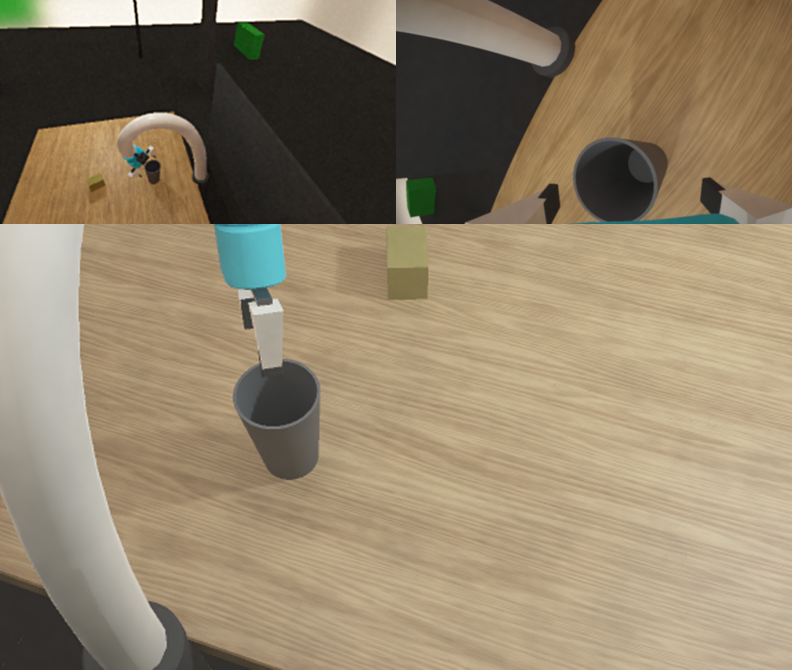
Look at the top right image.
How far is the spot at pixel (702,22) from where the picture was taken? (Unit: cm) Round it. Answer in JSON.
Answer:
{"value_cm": 24}
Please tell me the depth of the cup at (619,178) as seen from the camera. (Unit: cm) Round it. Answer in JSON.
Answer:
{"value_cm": 25}
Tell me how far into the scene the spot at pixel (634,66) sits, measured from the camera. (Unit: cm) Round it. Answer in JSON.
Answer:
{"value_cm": 29}
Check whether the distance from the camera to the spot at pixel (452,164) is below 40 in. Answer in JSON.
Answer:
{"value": true}
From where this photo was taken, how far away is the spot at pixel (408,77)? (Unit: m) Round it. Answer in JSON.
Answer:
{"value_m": 0.38}
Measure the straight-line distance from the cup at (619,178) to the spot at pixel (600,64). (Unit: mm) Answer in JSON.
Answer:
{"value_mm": 169}
